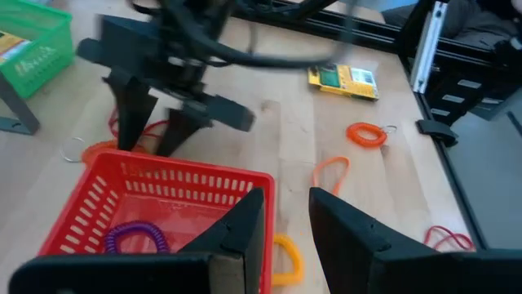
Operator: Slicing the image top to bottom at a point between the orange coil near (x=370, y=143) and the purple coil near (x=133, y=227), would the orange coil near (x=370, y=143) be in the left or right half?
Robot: Right
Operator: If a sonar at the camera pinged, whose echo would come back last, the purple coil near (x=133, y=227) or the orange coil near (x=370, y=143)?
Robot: The orange coil
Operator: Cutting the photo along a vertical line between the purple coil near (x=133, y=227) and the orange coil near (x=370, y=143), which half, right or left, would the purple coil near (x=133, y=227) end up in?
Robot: Left
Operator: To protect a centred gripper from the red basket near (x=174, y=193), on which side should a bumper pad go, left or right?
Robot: Left
